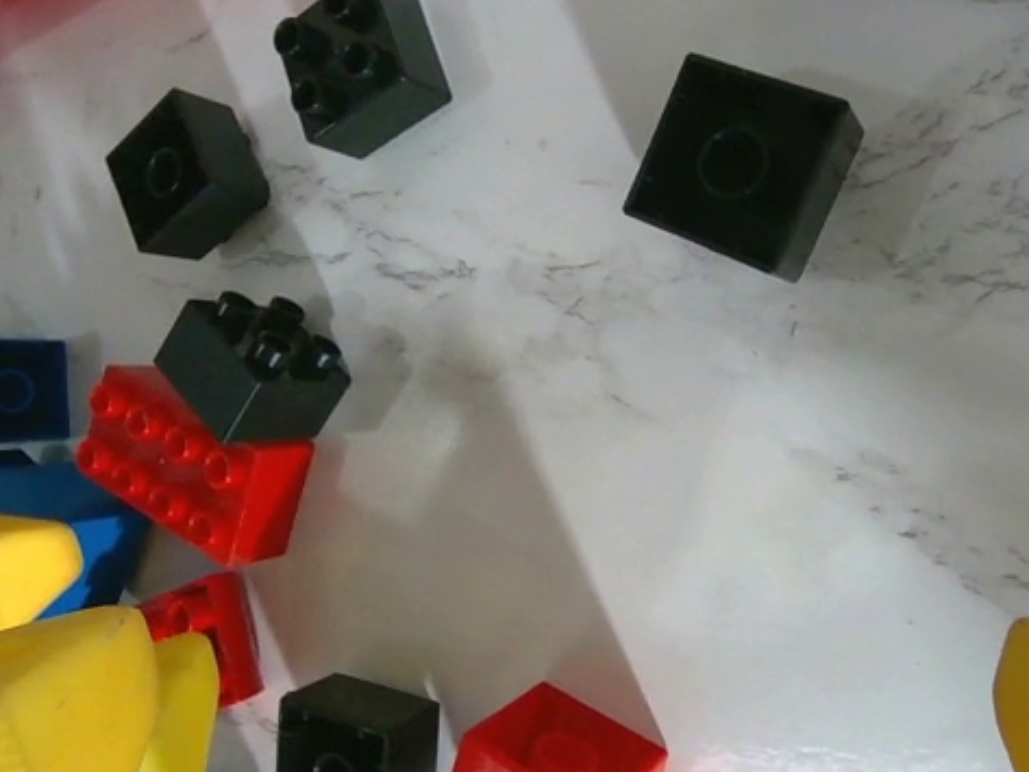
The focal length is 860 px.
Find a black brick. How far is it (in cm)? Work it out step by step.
Location: (355, 760)
Edge pixels: (278, 757), (436, 764)
Apparent span = sqrt((436 - 278)^2 + (764 - 757)^2) = 158 px
True span ≈ 3.6 cm
Distance from the camera = focal length * true span / apparent span = 860 * 3.6 / 158 = 19.6 cm
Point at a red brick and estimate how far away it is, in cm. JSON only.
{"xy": [551, 768], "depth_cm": 15.9}
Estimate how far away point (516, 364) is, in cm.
19.6
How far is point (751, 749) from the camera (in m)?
0.17
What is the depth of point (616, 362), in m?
0.18
